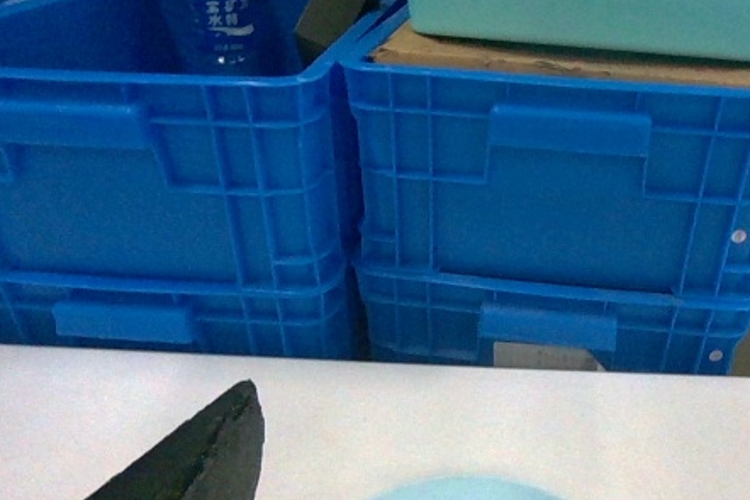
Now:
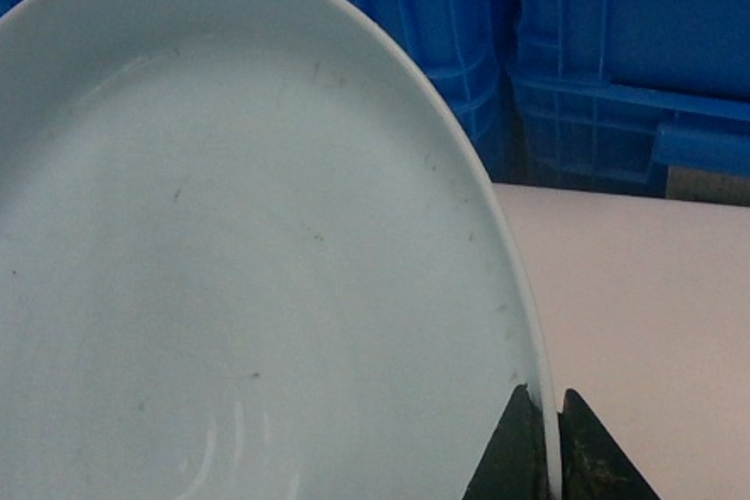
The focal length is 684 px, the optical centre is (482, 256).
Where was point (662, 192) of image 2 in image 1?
[490, 364]
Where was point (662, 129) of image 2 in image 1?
[485, 308]
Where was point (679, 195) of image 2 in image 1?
[504, 366]
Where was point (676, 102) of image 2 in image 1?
[493, 284]
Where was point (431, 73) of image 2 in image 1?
[286, 261]
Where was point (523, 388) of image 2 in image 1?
on the gripper
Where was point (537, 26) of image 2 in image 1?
[377, 224]
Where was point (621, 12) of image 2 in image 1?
[445, 212]
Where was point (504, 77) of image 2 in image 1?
[350, 269]
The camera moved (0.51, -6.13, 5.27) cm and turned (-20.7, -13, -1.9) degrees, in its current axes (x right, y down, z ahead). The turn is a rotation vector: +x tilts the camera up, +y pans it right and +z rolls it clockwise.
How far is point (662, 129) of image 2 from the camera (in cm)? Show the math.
Match in image 1: (485, 308)
Lens distortion: small
Corrected for the turn = (485, 308) rotated by (20.7, 13, 1.9) degrees = (651, 55)
Shift in y = 55 - 129 = -74 px
Pixels from centre = 55 - 256 = -201 px
Depth = (focal length × move down - pixels from centre × move ahead) / shift = (684 × (-6.13) - (-201) × 5.27) / (-74) = (-4192.92 - (-1059.27)) / (-74) = -3133.65 / (-74) = 42.3 cm
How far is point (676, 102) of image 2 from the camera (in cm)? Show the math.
Match in image 1: (493, 284)
Lens distortion: small
Corrected for the turn = (493, 284) rotated by (20.7, 13, 1.9) degrees = (662, 28)
Shift in y = 28 - 102 = -74 px
Pixels from centre = 28 - 256 = -228 px
Depth = (focal length × move down - pixels from centre × move ahead) / shift = (684 × (-6.13) - (-228) × 5.27) / (-74) = (-4192.92 - (-1201.56)) / (-74) = -2991.36 / (-74) = 40.4 cm
